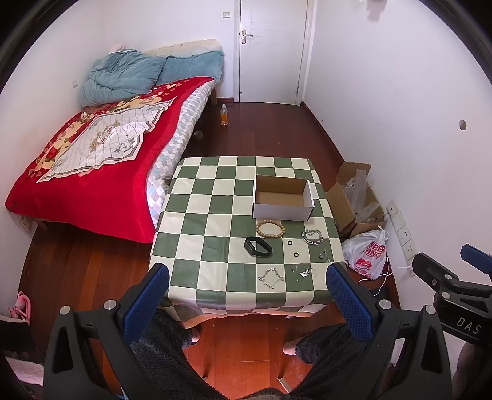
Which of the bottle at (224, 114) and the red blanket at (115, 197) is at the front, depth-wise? The red blanket.
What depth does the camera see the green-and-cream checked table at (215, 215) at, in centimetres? 59.4 centimetres.
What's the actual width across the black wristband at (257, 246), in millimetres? 56 millimetres.
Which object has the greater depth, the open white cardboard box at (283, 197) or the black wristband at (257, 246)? The open white cardboard box.
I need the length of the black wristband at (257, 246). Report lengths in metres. 0.080 metres.
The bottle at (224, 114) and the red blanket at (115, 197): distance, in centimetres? 151.9 centimetres.
